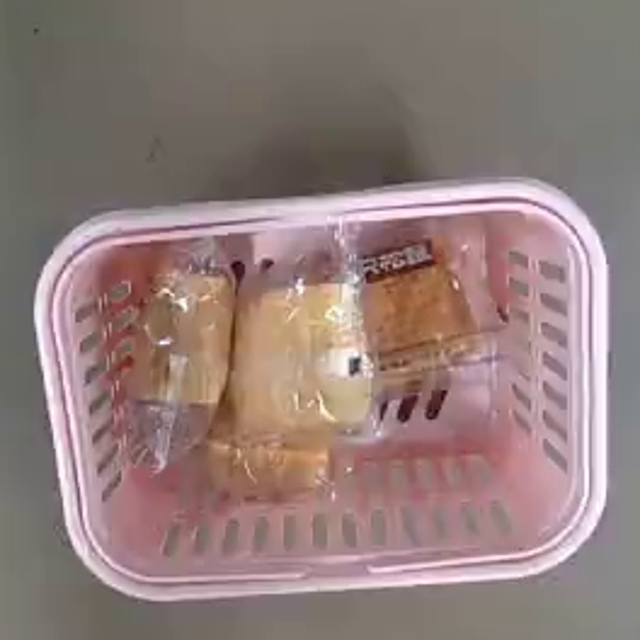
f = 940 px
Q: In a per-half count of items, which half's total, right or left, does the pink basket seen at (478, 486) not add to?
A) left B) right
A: A
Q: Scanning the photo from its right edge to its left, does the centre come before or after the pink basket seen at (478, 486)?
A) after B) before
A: A
